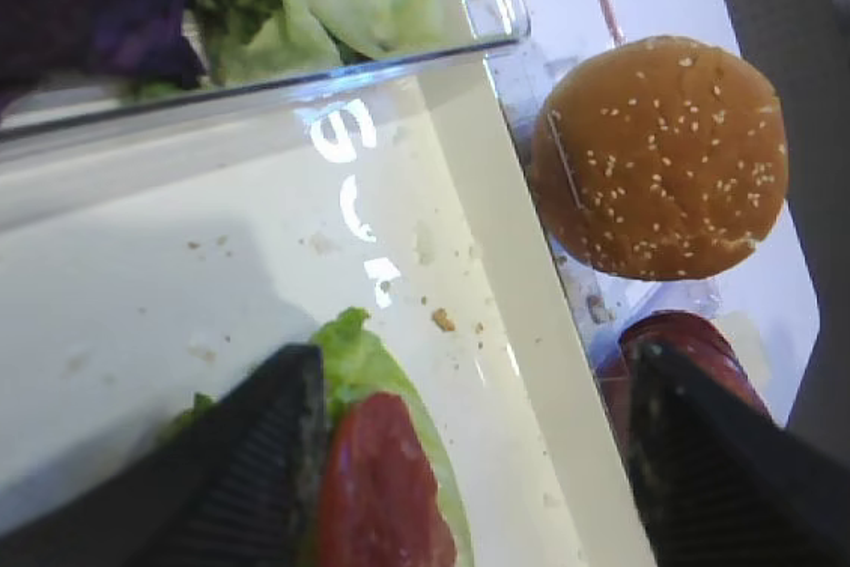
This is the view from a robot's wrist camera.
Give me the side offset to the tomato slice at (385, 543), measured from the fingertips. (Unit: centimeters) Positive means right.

-1.8

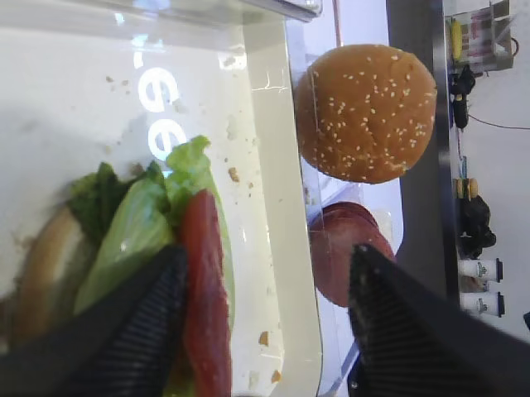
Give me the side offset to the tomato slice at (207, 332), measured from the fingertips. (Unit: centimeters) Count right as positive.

-1.7

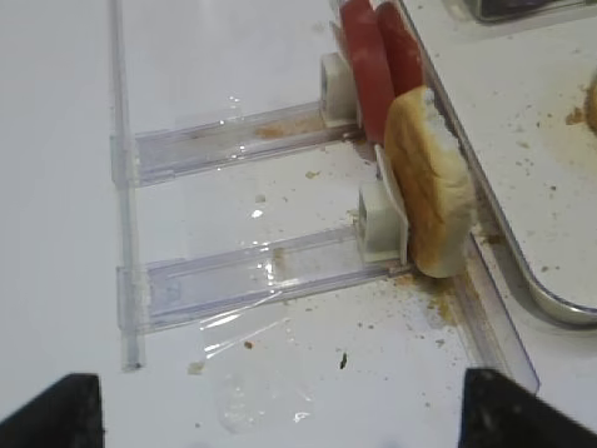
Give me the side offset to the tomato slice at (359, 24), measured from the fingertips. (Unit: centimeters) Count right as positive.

4.5

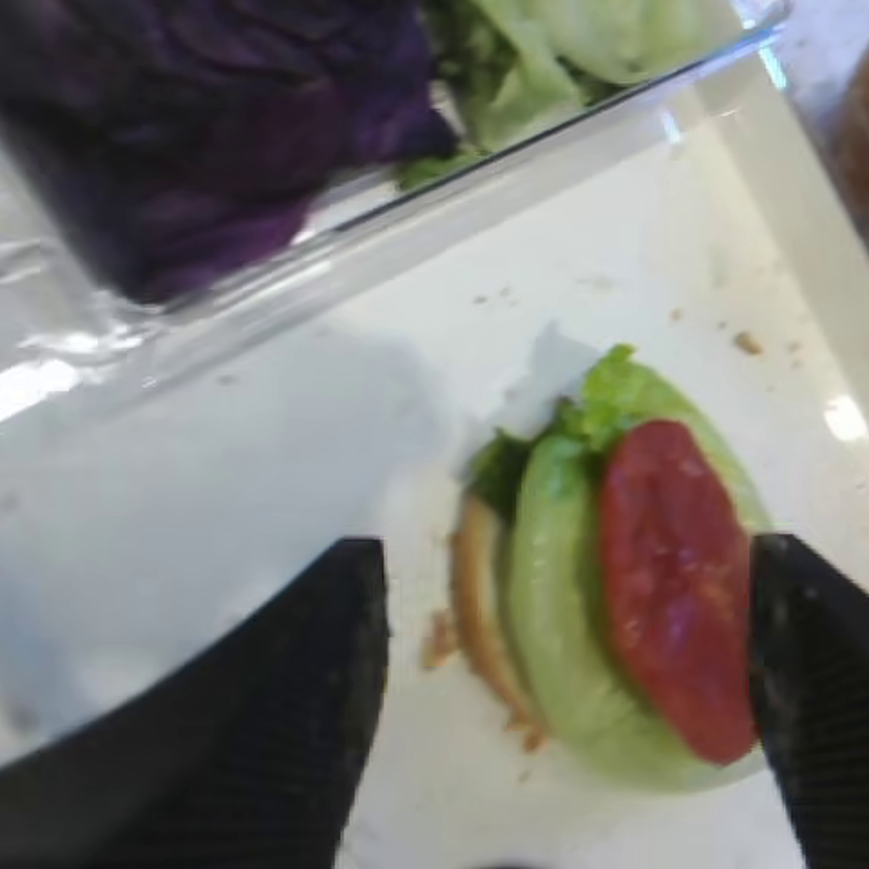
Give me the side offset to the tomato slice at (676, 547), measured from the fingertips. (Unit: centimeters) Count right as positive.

2.6

